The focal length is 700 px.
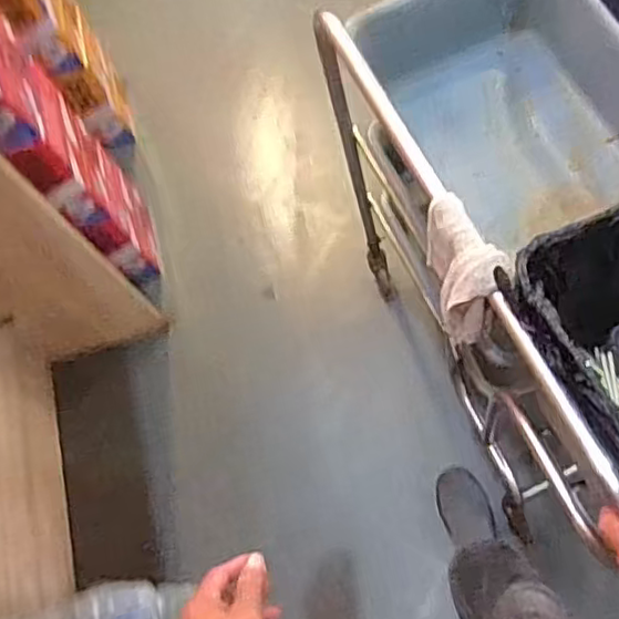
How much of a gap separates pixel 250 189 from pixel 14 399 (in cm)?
74.9

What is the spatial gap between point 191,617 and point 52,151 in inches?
39.37

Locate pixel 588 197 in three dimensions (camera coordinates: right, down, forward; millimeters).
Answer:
(422, -169, 993)

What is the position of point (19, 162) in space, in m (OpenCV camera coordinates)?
(-0.494, -0.263, 1.346)

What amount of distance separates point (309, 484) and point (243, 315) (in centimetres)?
43.7

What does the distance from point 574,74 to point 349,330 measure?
2.788 ft

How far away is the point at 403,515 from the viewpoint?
155.4 cm

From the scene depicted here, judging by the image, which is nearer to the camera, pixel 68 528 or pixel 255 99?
pixel 68 528

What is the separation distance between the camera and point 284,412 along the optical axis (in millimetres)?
1677

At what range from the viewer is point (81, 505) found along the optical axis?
1675 mm

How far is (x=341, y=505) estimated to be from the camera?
5.198ft

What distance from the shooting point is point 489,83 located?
1.042 metres

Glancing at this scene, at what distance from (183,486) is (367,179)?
779 millimetres

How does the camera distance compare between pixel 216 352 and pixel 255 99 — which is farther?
pixel 255 99

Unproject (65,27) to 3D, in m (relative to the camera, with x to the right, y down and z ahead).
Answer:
(-0.532, -0.643, 1.702)

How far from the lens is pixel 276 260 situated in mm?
1815

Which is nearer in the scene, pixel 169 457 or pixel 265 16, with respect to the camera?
pixel 169 457

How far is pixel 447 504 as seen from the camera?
144.9 cm

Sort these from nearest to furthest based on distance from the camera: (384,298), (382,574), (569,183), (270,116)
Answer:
(569,183) → (382,574) → (384,298) → (270,116)

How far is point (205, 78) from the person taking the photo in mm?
2084

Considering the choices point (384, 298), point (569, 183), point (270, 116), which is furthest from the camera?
point (270, 116)

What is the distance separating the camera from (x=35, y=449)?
160.7 centimetres

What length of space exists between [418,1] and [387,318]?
2.775 ft
